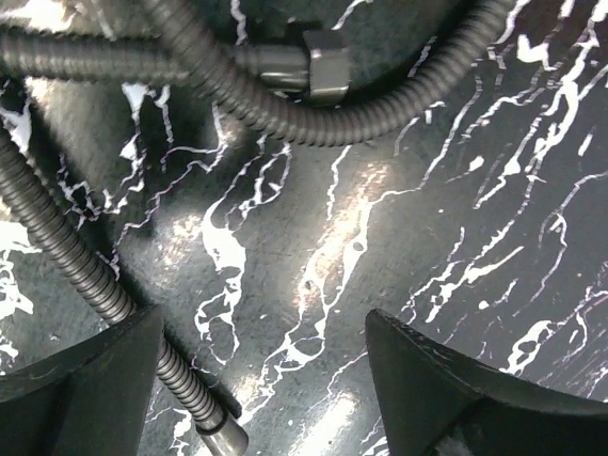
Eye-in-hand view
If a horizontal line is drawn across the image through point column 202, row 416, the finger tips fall above it.
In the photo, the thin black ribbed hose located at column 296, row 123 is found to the right of the gripper.
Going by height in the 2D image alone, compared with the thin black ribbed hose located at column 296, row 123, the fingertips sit lower.
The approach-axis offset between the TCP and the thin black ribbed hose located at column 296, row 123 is 4.3 cm.
